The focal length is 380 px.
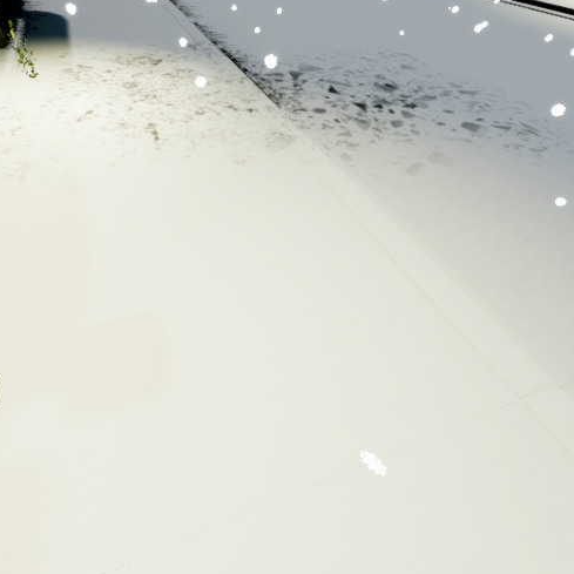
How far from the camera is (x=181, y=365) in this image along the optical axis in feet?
9.15

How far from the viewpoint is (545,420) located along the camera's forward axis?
2.83m

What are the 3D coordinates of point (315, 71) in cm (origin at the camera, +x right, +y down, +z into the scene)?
(63, -506, 864)

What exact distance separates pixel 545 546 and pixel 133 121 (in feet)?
20.9

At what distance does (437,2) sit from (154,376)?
19890 mm

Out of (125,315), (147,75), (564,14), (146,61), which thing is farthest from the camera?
(564,14)

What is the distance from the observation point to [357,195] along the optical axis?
4542 mm

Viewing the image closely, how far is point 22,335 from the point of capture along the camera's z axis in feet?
9.19

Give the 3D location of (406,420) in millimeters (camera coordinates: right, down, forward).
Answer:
(811, 918, 2720)

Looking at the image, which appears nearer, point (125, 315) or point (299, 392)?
point (299, 392)

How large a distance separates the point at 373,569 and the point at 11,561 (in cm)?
191

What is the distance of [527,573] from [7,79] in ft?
30.2

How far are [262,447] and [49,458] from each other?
132cm

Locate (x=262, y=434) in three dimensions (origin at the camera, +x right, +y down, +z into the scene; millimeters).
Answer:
(-174, 973, 2525)

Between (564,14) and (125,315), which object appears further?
(564,14)

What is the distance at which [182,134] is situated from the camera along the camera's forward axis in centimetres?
534

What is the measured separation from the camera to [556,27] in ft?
45.7

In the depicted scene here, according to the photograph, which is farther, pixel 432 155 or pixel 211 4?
pixel 211 4

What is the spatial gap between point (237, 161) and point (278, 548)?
4239mm

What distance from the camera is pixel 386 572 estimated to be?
2126mm

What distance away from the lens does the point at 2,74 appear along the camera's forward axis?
638 cm

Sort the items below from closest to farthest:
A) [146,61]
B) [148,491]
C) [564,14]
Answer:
[148,491] < [146,61] < [564,14]

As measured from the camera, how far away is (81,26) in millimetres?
8981
